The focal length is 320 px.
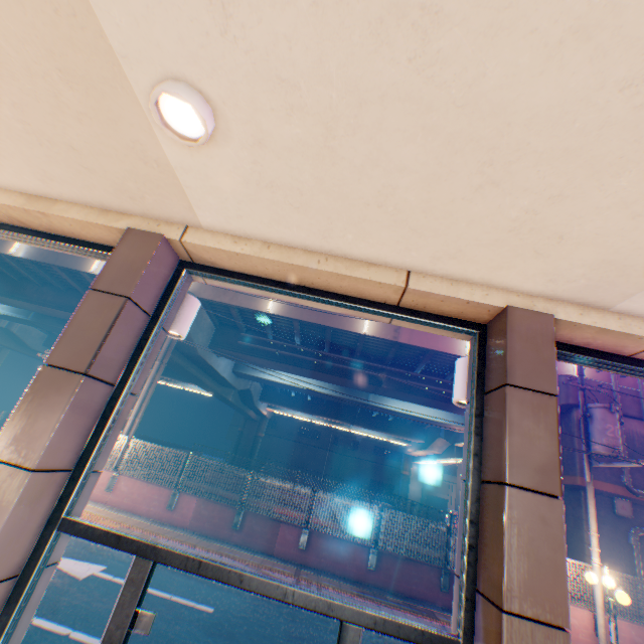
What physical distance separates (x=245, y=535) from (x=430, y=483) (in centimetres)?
4800

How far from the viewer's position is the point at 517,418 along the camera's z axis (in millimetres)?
1915

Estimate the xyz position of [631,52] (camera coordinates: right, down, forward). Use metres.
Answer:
(1.01, -0.88, 1.05)

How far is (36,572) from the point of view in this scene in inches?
73.5

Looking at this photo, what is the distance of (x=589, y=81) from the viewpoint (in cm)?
114

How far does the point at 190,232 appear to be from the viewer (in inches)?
99.4

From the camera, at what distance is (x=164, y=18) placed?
4.22ft

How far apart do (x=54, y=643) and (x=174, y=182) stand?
6.70m

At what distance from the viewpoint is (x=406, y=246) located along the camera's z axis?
215 centimetres

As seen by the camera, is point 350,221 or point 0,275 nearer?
point 350,221

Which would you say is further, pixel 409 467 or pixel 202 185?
pixel 409 467

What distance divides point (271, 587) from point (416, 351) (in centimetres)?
1607

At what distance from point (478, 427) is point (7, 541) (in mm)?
2840

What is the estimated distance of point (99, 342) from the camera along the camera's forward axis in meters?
2.12

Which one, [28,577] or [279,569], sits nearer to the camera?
[28,577]

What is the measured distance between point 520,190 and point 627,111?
442 mm

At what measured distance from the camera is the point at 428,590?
1010 centimetres

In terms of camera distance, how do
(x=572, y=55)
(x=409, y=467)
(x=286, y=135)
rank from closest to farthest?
1. (x=572, y=55)
2. (x=286, y=135)
3. (x=409, y=467)

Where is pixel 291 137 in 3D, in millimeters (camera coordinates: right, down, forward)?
(-155, -933, 1627)

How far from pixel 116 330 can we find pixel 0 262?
26.0 meters

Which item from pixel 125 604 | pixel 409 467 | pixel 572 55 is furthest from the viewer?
pixel 409 467

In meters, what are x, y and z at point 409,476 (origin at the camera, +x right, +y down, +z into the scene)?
(10.98, 19.49, 40.62)

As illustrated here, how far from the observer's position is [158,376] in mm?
15438
